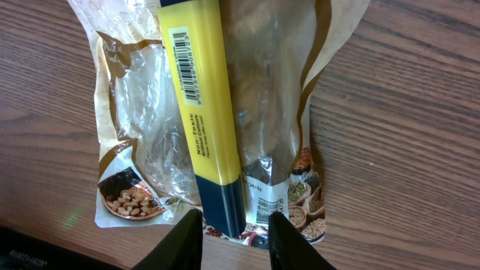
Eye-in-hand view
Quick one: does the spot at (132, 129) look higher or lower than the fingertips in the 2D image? higher
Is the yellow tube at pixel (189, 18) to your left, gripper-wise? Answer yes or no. yes
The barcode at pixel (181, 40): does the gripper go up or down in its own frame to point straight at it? up
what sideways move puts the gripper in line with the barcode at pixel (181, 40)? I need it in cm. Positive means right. -2.1
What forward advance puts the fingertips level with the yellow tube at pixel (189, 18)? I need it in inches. 0.8
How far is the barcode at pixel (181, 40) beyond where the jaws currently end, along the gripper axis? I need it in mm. 23
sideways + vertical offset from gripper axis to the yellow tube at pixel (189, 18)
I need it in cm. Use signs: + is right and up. [-1.6, 7.3]
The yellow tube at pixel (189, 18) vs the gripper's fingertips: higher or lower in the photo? higher
